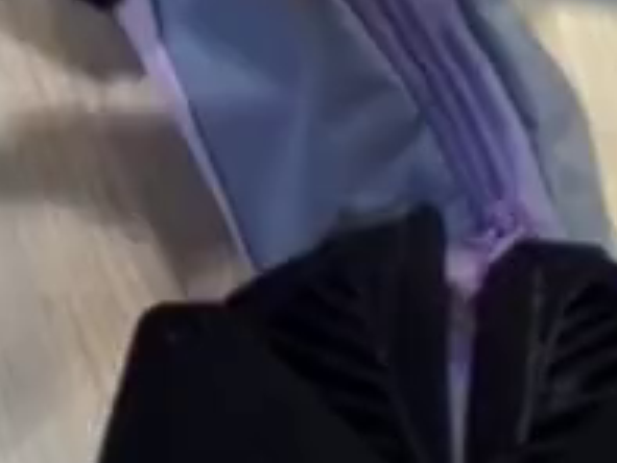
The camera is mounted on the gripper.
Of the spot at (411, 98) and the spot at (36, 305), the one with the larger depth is the spot at (36, 305).
